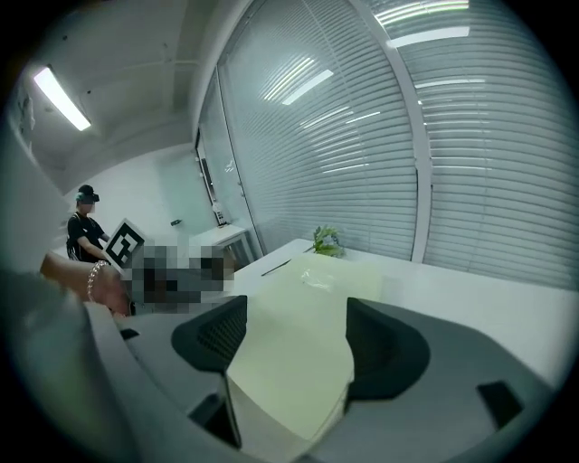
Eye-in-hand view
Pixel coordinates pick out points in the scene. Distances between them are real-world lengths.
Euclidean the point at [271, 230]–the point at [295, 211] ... 320 millimeters.
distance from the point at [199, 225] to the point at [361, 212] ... 2934 millimeters.
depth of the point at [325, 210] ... 552 millimeters.
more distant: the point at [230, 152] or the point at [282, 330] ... The point at [230, 152].
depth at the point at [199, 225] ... 2480 millimeters.
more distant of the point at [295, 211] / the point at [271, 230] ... The point at [271, 230].
